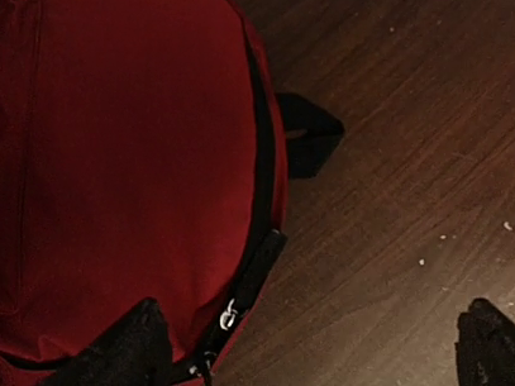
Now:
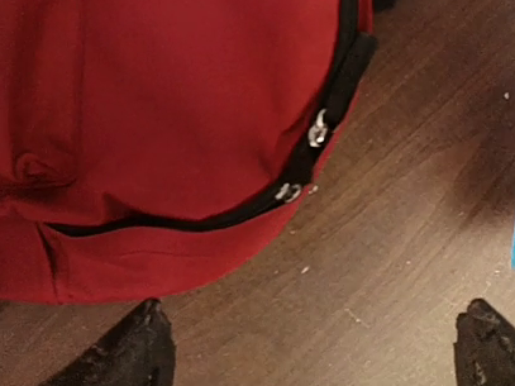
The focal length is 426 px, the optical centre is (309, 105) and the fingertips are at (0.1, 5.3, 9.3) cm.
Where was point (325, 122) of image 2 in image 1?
[235, 308]
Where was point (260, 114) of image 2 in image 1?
[179, 289]
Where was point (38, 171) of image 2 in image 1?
out of view
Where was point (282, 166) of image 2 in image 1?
[196, 341]
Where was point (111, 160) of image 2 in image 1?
[50, 305]
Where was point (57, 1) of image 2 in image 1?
[1, 136]
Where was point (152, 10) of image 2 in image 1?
[85, 169]
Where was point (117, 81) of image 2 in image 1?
[53, 232]
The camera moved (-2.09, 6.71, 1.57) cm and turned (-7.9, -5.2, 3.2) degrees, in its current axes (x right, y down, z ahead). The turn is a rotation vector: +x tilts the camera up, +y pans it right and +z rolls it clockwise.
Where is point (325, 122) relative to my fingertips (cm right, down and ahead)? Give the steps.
Same point in image 1: (235, 308)
Lens distortion: too large to triangulate
Estimated depth ≈ 19.2 cm
Right of the camera = (x − centre x) × depth / focal length = (325 − 309) × 19.2 / 426 = 0.7 cm
Down from the camera = (y − centre y) × depth / focal length = (122 − 105) × 19.2 / 426 = 0.8 cm
From the fingertips = (right, down, depth) − fingertips = (0.7, 0.8, 19.2) − (0.1, 5.3, 9.3) = (0.6, -4.5, 9.9) cm
Between the fingers? no
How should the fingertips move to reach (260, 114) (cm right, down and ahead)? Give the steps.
Same point in image 1: (179, 289)
Lens distortion: too large to triangulate
Estimated depth ≈ 19.6 cm
Right of the camera = (x − centre x) × depth / focal length = (260 − 309) × 19.6 / 426 = -2.3 cm
Down from the camera = (y − centre y) × depth / focal length = (114 − 105) × 19.6 / 426 = 0.4 cm
From the fingertips = (right, down, depth) − fingertips = (-2.3, 0.4, 19.6) − (0.1, 5.3, 9.3) = (-2.4, -4.9, 10.3) cm
Between the fingers? no
